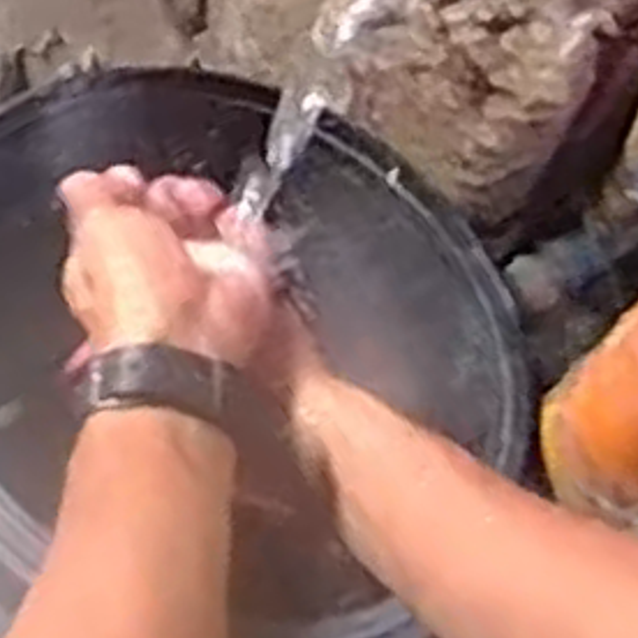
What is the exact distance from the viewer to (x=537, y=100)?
68.9 cm

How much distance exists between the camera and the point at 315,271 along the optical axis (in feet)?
2.54

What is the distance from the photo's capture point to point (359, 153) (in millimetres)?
756

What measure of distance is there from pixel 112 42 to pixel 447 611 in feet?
2.07

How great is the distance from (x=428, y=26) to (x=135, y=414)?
0.29 m

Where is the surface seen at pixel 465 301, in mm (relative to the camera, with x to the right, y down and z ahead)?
(73, -10, 754)

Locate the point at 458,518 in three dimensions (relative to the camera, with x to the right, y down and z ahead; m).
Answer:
(0.047, 0.067, 0.519)

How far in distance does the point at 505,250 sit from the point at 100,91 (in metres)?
0.23

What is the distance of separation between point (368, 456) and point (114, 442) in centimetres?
10.2

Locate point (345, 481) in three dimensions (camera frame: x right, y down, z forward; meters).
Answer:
(0.009, 0.061, 0.566)

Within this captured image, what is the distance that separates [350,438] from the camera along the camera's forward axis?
0.57 meters

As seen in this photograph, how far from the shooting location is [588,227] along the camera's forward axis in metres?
0.76

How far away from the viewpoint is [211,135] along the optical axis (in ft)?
2.45

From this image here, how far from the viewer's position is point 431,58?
2.384ft

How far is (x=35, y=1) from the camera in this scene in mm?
1098

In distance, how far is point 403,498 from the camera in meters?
0.54
